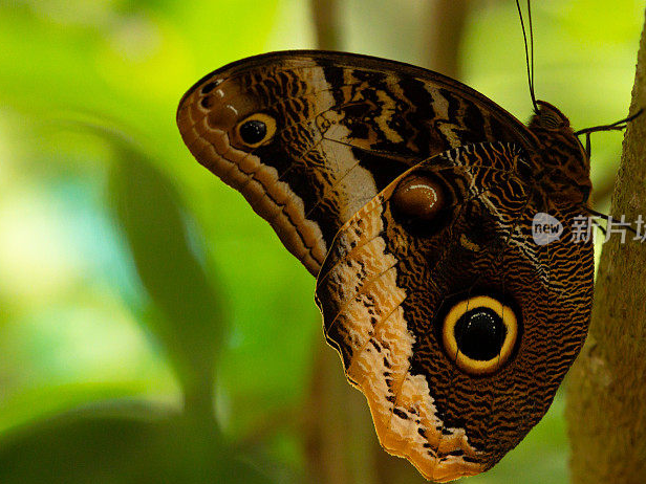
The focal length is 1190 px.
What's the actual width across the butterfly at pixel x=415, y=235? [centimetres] 8.0
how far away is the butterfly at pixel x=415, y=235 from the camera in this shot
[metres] 0.213
